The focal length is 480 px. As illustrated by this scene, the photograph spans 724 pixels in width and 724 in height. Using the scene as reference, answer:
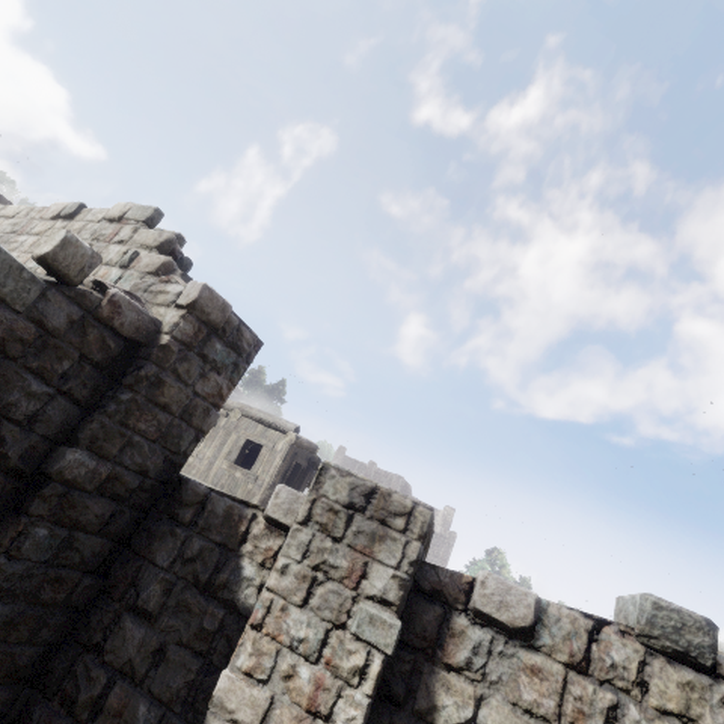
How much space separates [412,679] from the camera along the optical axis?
4.53m

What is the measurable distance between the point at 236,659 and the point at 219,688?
0.79 feet

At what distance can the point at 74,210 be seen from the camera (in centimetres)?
873

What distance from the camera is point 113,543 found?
5411 mm

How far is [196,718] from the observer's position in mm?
4636

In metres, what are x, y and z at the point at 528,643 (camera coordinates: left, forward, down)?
(-1.56, 4.53, 2.63)

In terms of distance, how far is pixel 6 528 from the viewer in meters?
4.63

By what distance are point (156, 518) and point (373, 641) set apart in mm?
2868

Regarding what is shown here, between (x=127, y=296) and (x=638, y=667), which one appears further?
(x=127, y=296)

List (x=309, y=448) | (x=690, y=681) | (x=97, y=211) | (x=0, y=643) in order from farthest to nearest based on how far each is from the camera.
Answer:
(x=309, y=448) → (x=97, y=211) → (x=0, y=643) → (x=690, y=681)

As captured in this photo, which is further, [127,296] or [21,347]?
[127,296]

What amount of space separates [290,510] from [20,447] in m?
2.68

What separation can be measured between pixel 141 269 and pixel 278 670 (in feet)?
17.8

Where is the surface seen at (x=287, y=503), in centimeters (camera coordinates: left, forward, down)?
(82, 543, 156)

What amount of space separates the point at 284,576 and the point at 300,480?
522 inches

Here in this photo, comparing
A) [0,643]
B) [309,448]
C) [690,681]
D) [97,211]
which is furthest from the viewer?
[309,448]

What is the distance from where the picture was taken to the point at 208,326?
19.4ft

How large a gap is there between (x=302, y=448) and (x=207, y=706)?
41.1 ft

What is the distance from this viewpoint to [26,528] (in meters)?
4.63

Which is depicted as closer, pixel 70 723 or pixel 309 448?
pixel 70 723

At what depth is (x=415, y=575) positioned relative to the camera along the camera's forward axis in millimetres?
4873

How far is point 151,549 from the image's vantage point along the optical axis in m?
5.48

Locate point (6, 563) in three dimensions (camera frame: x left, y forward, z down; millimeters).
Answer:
(3231, 4548, 1835)
